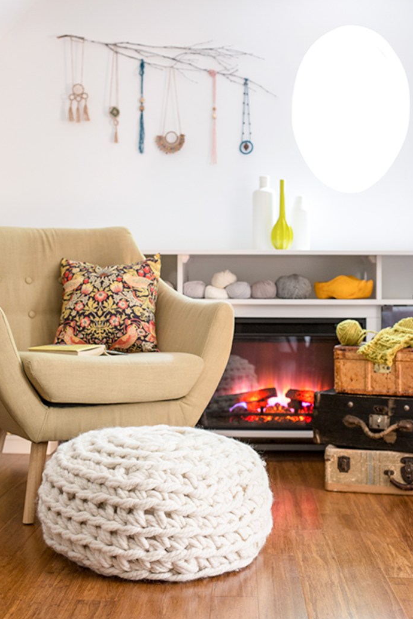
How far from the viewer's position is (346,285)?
325 cm

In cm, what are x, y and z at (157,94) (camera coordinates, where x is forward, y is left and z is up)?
(362, 25, 109)

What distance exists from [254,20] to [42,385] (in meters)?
2.35

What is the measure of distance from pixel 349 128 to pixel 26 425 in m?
2.43

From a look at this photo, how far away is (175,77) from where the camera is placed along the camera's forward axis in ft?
11.9

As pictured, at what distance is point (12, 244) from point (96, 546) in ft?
5.14

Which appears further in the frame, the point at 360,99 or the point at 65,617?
the point at 360,99

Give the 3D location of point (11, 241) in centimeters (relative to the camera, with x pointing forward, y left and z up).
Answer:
(293, 80, 28)

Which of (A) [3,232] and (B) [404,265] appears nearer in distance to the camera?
(A) [3,232]

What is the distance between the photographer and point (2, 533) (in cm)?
208

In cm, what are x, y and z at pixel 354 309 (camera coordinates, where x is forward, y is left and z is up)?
(321, -66, 0)

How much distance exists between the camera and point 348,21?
3.62 metres

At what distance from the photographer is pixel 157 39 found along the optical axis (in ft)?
11.9

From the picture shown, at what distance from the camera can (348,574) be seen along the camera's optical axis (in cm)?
177

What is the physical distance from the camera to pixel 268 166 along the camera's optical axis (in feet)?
11.8

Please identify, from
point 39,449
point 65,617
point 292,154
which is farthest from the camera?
point 292,154

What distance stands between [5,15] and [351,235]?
200cm

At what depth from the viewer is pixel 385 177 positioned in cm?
363

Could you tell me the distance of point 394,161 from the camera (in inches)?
143

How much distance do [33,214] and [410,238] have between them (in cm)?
190

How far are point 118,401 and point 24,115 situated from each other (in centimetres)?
195

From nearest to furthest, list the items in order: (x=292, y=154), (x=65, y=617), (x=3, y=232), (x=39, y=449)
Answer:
(x=65, y=617)
(x=39, y=449)
(x=3, y=232)
(x=292, y=154)

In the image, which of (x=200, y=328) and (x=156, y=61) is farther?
(x=156, y=61)
